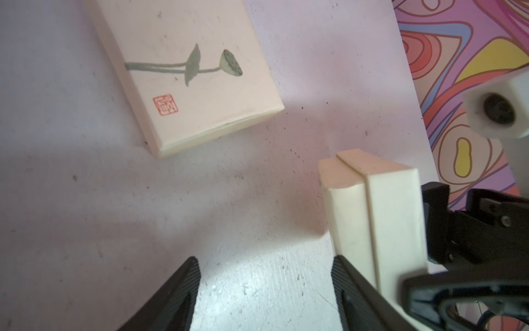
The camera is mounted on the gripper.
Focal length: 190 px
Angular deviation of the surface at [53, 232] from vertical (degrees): 90°
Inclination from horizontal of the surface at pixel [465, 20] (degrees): 88°
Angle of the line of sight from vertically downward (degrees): 36°
